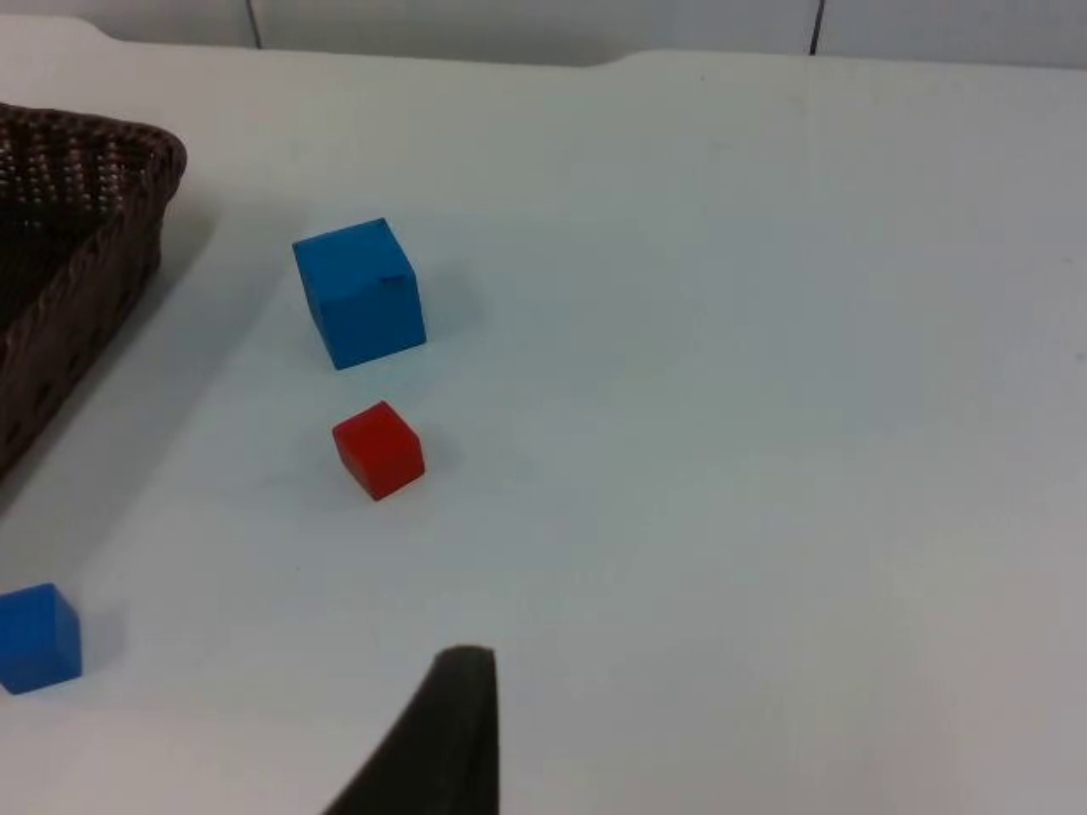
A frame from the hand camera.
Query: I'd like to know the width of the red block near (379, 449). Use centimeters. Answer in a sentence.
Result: Width-wise, the red block near (379, 449) comes in at 3.4 centimeters.
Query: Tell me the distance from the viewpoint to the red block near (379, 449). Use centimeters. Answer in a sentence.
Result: From the lens, the red block near (379, 449) is about 46.4 centimeters away.
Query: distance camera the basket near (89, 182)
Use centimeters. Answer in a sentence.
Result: From the lens, the basket near (89, 182) is about 57.5 centimeters away.
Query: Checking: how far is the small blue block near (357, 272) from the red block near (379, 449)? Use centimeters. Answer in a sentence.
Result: The direct distance between the small blue block near (357, 272) and the red block near (379, 449) works out to 9.6 centimeters.
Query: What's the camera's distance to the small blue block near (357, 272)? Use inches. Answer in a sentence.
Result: Along the camera's viewing axis, the small blue block near (357, 272) is 19.8 inches out.
